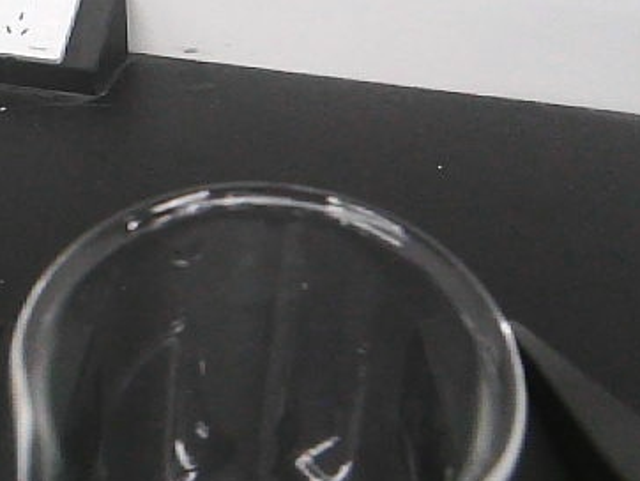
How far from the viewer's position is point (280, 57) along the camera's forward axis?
77.2cm

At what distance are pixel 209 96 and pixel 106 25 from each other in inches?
4.13

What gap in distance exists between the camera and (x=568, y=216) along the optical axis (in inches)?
25.56

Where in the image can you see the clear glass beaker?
[264, 412]

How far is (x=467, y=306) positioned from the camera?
0.362 ft

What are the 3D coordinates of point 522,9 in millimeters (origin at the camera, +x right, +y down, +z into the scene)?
(168, -192, 730)

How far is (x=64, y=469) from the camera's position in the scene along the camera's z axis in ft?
0.331

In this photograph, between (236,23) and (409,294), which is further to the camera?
(236,23)

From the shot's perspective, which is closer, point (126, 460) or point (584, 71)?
point (126, 460)

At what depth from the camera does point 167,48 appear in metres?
0.775

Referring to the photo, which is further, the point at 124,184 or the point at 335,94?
the point at 335,94

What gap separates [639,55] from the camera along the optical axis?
0.751 m

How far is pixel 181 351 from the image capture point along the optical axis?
0.124 m

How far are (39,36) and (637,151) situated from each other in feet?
1.642

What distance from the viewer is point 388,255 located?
118 millimetres

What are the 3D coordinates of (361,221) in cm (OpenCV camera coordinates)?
(0.6, -0.3, 12.1)

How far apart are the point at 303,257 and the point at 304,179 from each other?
523 millimetres

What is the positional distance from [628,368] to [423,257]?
451 mm
